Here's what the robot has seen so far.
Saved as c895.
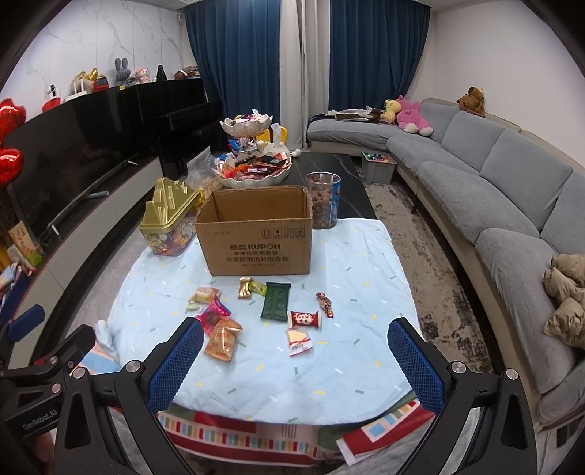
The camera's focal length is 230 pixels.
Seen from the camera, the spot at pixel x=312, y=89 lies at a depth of 7.2 feet.
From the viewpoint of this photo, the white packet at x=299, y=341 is 1.2 feet away.
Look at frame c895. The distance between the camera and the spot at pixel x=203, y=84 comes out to 7.1 feet.
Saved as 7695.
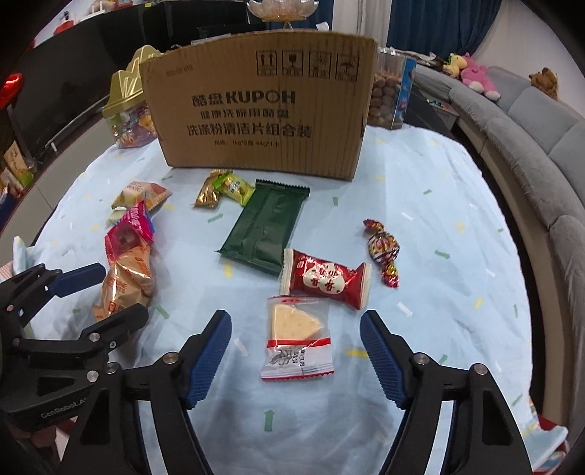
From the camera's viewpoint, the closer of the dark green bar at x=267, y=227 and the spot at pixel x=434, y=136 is the dark green bar at x=267, y=227.
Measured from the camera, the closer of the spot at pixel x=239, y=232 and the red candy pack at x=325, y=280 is the red candy pack at x=325, y=280.
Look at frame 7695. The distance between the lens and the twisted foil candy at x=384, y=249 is 0.5 feet.
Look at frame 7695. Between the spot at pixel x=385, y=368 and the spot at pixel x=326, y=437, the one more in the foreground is the spot at pixel x=385, y=368.
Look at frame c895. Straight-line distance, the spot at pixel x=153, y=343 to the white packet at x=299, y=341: 1.0 feet.
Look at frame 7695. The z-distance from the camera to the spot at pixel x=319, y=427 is 0.3 feet.
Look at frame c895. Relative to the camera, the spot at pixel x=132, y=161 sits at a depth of 4.8 feet.
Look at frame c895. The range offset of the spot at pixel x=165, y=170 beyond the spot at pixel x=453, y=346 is 3.1 feet.
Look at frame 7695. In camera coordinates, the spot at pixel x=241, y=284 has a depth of 0.5 feet.
